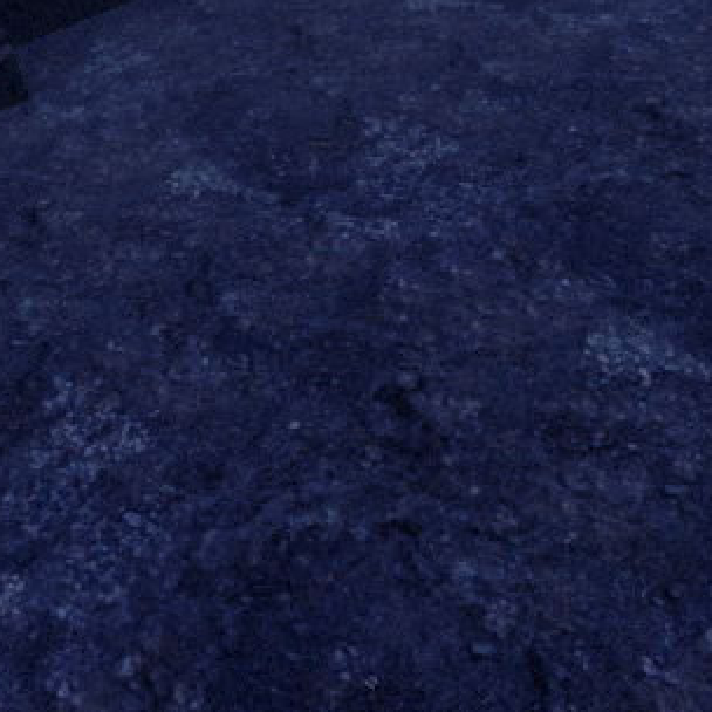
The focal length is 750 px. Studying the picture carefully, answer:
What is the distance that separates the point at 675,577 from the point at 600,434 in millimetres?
799

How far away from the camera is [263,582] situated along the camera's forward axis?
3489 millimetres

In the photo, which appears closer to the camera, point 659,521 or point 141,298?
point 659,521

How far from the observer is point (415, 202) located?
214 inches

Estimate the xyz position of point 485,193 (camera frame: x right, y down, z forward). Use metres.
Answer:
(0.84, -1.12, 5.48)

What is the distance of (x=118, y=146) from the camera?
6162 millimetres

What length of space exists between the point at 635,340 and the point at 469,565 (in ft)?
5.68

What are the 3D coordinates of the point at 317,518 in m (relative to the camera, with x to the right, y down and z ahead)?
(-0.22, 0.82, 3.72)

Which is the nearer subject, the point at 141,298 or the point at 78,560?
the point at 78,560

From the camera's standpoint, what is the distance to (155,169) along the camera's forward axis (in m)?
5.89

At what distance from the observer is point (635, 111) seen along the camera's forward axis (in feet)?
20.0

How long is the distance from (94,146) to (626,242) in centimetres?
418

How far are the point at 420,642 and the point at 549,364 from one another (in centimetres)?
179

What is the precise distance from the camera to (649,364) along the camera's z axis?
4.38m

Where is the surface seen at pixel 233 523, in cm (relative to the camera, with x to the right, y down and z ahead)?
(-64, 85, 370)

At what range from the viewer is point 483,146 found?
19.3 ft

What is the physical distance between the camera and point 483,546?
3623mm

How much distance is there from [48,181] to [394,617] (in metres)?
4.49

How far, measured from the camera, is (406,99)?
21.0 ft

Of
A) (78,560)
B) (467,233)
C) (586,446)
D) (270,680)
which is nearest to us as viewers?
(270,680)

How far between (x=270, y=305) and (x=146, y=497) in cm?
154

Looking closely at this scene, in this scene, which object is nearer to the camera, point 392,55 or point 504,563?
point 504,563

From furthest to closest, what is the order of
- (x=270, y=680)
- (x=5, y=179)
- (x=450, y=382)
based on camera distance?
1. (x=5, y=179)
2. (x=450, y=382)
3. (x=270, y=680)
